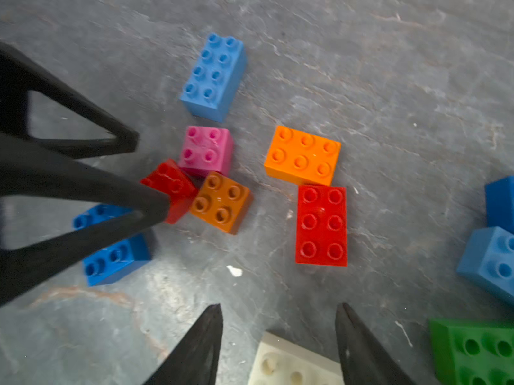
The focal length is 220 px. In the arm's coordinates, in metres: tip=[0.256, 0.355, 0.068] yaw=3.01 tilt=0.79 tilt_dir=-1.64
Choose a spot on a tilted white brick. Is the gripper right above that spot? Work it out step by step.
Tilted white brick: pixel (293, 359)
Where the gripper would land: (284, 299)
Gap right in the picture ≈ 0.005 m
Gap up in the picture ≈ -0.028 m
Picture right, in the arm's axes = (cos(yaw), sin(yaw)) = (cos(3.01), sin(3.01)) = (-0.991, 0.131)
Picture up, in the arm's axes = (-sin(yaw), cos(yaw)) = (-0.131, -0.991)
Move = gap right × picture right + gap up × picture up = 0.005 × (-0.991, 0.131) + (-0.028) × (-0.131, -0.991) = (-0.001, 0.028) m
New position = tip + move = (0.256, 0.355) + (-0.001, 0.028) = (0.255, 0.383) m
Length of the move = √((-0.001)² + 0.028²) = 0.028 m
Lined up (within 0.02 m)? 0.028 ≥ 0.02, so no
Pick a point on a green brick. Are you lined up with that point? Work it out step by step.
Green brick: pixel (506, 354)
Where the gripper would land: (284, 299)
Gap right in the picture ≈ 0.118 m
Gap up in the picture ≈ -0.022 m
Picture right, in the arm's axes = (cos(yaw), sin(yaw)) = (cos(3.01), sin(3.01)) = (-0.991, 0.131)
Picture up, in the arm's axes = (-sin(yaw), cos(yaw)) = (-0.131, -0.991)
Move = gap right × picture right + gap up × picture up = 0.118 × (-0.991, 0.131) + (-0.022) × (-0.131, -0.991) = (-0.114, 0.037) m
New position = tip + move = (0.256, 0.355) + (-0.114, 0.037) = (0.142, 0.392) m
Length of the move = √((-0.114)² + 0.037²) = 0.120 m
Lined up (within 0.02 m)? 0.120 ≥ 0.02, so no
